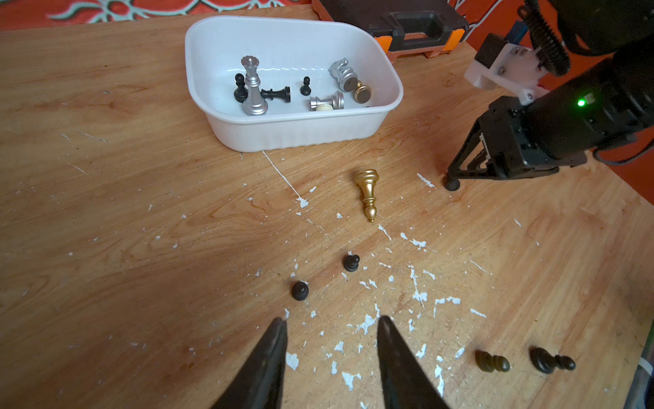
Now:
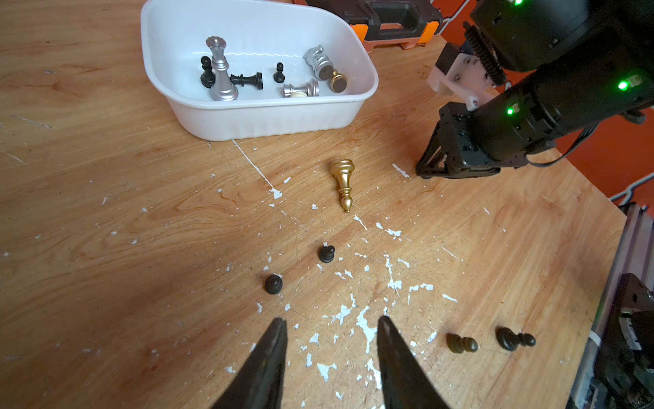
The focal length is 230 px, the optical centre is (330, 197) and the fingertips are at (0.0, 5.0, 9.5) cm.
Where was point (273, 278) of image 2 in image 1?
[299, 285]
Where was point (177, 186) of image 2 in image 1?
[212, 195]
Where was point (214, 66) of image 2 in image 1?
[247, 83]
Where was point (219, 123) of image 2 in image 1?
[251, 136]
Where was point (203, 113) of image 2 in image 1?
[237, 127]
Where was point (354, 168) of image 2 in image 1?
[378, 177]
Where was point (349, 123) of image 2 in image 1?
[373, 133]
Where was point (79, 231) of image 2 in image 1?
[129, 235]
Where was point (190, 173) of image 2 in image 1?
[224, 182]
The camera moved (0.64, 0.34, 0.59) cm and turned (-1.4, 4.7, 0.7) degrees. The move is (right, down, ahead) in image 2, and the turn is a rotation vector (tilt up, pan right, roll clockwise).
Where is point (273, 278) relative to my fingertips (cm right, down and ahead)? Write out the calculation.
In image 1: (299, 285)
Lens distortion: small
Without the rotation = (299, 285) rotated by (1.4, -4.7, -0.7) degrees = (281, 280)
Shift in x = 281 - 273 = 8 px, too small to triangulate
Estimated depth ≈ 20.5 cm
Right of the camera ≈ -5.2 cm
Down from the camera ≈ 6.8 cm
Offset = (right, down, depth) - fingertips = (-5.2, 6.8, 20.5) - (0.0, 5.0, 9.5) = (-5.2, 1.8, 11.0) cm
If I closed now, would that point be between the fingertips? no
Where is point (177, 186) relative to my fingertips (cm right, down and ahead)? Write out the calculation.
In image 1: (212, 195)
Lens distortion: small
Without the rotation = (212, 195) rotated by (1.4, -4.7, -0.7) degrees = (187, 191)
Shift in x = 187 - 177 = 10 px
Pixels from centre = 187 - 330 = -143 px
Depth = (focal length · move right - pixels from centre · move ahead) / shift = (230 · 0.64 - (-143) · 0.59) / 10 = (147.2 - (-84.37)) / 10 = 231.57 / 10 = 23.2 cm
Right of the camera ≈ -15.6 cm
Down from the camera ≈ -1.0 cm
Offset = (right, down, depth) - fingertips = (-15.6, -1.0, 23.2) - (0.0, 5.0, 9.5) = (-15.6, -6.0, 13.7) cm
If I closed now, would that point be between the fingertips? no
